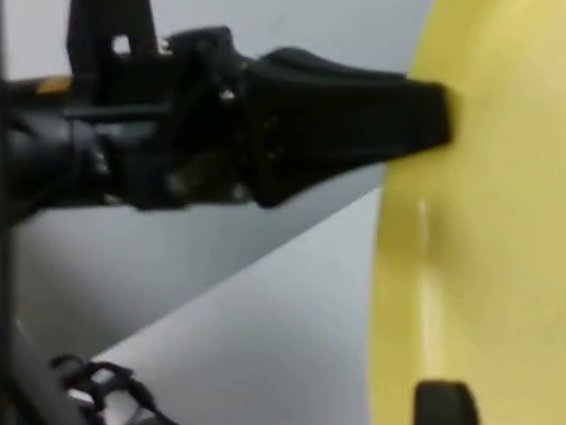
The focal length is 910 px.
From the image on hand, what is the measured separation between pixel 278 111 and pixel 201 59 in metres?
0.035

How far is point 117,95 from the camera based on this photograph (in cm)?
33.3

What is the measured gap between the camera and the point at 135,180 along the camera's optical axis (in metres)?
0.304

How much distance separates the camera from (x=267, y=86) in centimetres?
31.5

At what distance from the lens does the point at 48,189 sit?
0.344m

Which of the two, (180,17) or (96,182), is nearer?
(96,182)

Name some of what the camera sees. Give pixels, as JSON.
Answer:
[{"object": "plate", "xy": [536, 212]}]

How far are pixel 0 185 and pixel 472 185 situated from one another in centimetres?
17.2

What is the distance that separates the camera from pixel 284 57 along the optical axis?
0.340 metres

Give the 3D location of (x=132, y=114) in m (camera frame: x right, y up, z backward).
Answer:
(-0.052, 0.034, -0.320)

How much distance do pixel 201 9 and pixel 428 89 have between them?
86.0 cm

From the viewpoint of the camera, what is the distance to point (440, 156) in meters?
0.336

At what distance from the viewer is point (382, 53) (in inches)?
48.01

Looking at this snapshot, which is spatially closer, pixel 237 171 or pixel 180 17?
pixel 237 171

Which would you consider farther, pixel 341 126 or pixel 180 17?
pixel 180 17

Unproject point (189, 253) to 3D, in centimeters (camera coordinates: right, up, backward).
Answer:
(-12.4, -5.4, -122.2)

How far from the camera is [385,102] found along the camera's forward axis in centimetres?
31.5
